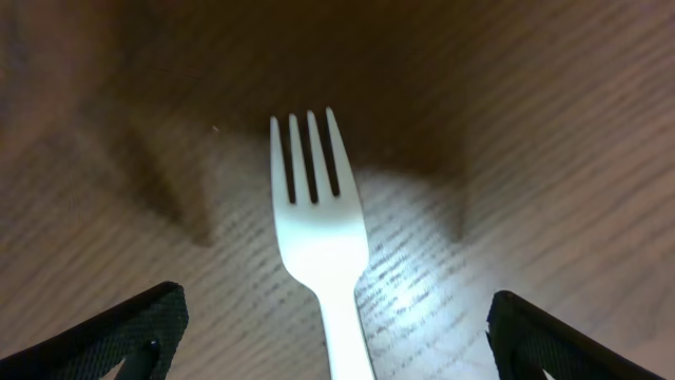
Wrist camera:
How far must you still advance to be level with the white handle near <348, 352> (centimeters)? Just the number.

1.6

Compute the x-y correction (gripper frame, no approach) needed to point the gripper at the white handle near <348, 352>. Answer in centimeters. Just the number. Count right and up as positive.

[0.5, -3.4]

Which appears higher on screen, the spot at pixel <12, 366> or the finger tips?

the finger tips

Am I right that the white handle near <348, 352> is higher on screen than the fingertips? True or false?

false

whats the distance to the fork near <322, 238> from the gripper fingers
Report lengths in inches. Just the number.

0.8

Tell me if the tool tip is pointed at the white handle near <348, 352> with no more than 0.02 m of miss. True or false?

false

